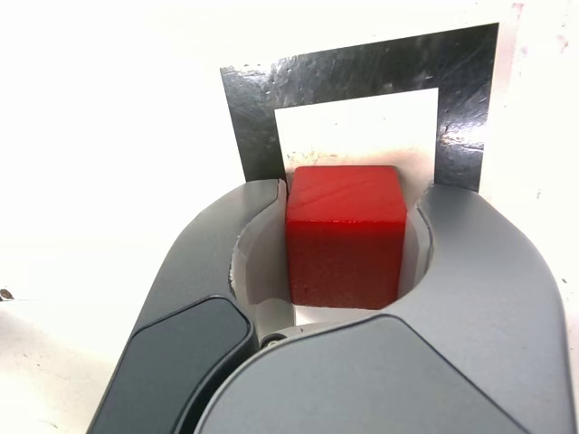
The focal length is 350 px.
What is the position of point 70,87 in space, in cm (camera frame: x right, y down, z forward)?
(-8.8, -5.3, 14.2)

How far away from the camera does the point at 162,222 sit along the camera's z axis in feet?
0.561

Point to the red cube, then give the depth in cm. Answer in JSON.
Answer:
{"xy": [346, 233], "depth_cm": 11.1}

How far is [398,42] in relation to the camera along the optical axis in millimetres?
121

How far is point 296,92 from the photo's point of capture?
5.26 inches

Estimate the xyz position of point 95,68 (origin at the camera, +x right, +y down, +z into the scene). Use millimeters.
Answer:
(-75, -58, 137)

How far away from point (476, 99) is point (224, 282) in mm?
113

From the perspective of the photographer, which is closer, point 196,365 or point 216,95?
point 196,365

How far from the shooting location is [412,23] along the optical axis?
0.118m

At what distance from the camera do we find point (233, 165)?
0.497ft

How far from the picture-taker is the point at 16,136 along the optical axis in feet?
0.510

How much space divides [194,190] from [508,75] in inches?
5.15

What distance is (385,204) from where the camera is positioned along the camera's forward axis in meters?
0.116

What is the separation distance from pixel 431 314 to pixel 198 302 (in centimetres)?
4.6

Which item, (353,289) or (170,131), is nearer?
(353,289)

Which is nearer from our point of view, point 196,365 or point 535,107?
point 196,365

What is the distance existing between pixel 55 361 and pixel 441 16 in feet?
0.971

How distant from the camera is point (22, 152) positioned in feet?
0.523
